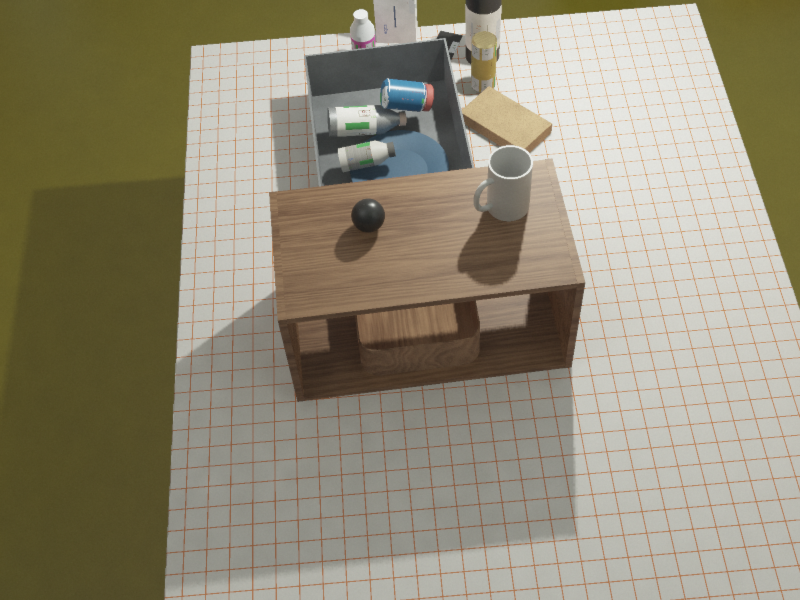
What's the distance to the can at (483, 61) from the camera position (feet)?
7.6 ft

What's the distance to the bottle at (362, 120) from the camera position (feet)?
7.4 ft

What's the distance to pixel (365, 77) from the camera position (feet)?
7.8 ft

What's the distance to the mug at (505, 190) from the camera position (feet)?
5.9 ft

